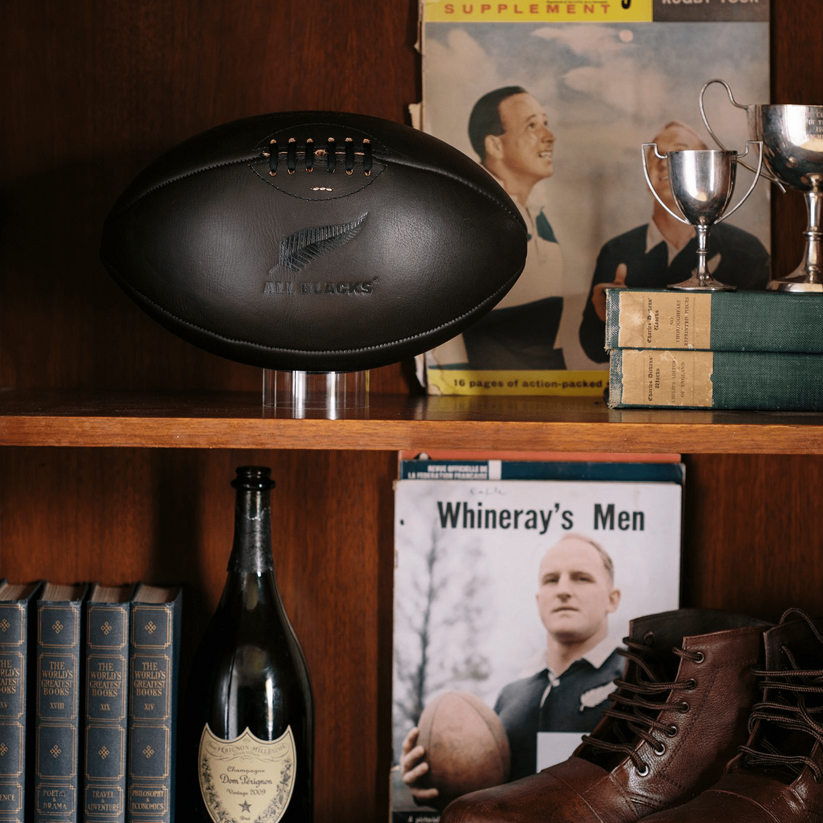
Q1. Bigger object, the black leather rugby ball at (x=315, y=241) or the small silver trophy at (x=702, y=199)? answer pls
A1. The black leather rugby ball.

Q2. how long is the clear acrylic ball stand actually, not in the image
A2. 76 mm.

